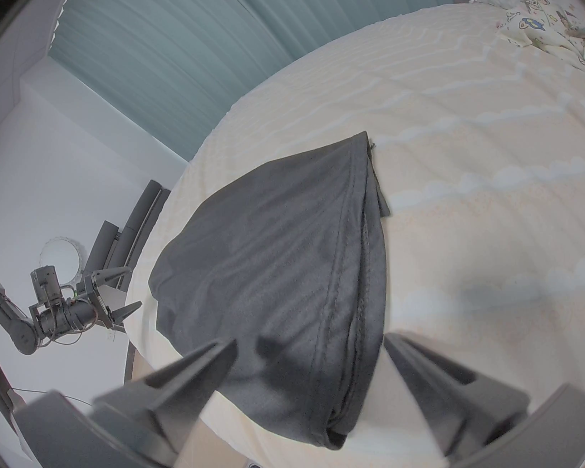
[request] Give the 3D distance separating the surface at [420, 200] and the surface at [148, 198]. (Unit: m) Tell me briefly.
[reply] That's roughly 2.305 meters.
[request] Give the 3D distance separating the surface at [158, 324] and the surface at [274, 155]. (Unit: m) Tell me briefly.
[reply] That's roughly 0.319 meters.
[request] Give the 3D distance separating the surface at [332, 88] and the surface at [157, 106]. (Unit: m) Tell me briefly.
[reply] That's roughly 2.090 meters.
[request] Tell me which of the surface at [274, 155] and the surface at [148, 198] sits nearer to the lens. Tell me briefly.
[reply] It's the surface at [274, 155].
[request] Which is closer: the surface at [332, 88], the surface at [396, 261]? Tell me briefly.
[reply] The closer one is the surface at [396, 261].
